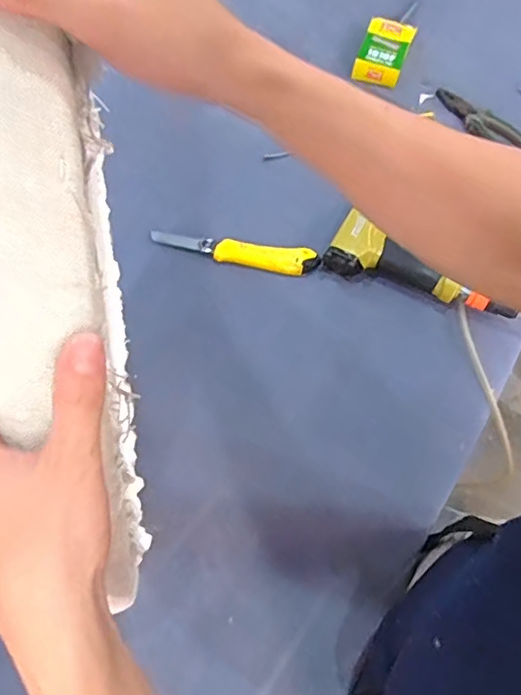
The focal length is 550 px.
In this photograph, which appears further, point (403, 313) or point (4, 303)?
point (403, 313)

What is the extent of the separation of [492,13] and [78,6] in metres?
1.06

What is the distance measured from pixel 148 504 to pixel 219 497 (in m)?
0.08

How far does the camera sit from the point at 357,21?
0.99 meters

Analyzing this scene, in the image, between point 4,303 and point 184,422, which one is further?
point 184,422

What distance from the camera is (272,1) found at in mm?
1010

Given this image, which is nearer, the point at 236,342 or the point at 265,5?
the point at 236,342

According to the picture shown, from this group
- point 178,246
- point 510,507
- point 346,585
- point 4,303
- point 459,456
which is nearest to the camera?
point 4,303

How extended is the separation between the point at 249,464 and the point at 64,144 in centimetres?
42.8

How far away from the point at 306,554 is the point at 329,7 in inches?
37.13

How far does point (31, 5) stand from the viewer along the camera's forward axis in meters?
0.23

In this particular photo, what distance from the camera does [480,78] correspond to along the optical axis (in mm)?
913

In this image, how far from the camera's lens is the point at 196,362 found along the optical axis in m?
0.65

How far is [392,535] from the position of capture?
59.7 centimetres

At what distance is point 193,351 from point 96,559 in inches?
16.35

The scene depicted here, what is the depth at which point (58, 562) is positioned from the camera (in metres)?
0.24

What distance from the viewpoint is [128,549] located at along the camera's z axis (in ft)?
1.11

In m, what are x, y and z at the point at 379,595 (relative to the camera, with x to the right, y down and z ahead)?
(0.124, 0.259, 0.578)

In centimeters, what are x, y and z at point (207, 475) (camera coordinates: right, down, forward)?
(-5.8, 14.0, 60.5)

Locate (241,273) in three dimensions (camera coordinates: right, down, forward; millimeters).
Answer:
(-24, -96, 716)

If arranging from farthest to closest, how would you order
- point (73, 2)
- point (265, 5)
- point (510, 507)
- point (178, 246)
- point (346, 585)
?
point (510, 507) > point (265, 5) > point (178, 246) > point (346, 585) > point (73, 2)

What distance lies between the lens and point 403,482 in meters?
0.62

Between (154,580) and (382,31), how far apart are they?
90.4cm
